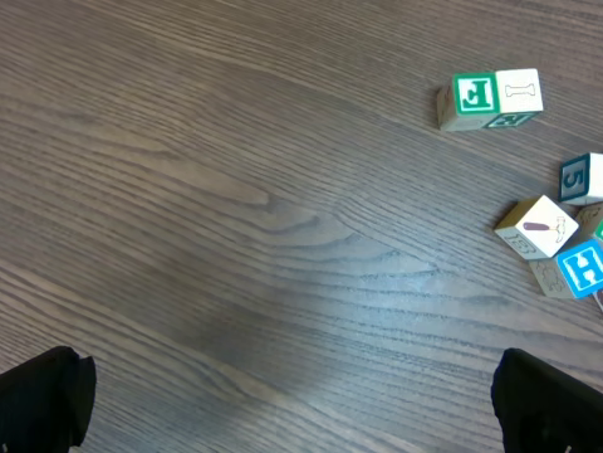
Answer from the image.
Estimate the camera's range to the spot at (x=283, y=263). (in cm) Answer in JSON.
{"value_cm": 29.5}
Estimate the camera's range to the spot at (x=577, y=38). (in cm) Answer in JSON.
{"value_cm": 33.1}
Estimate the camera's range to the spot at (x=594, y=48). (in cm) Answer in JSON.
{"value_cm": 33.0}
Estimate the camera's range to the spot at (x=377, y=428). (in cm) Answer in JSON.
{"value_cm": 28.3}
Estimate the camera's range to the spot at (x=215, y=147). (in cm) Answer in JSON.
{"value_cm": 30.5}
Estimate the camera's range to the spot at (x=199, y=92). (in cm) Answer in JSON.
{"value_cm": 31.1}
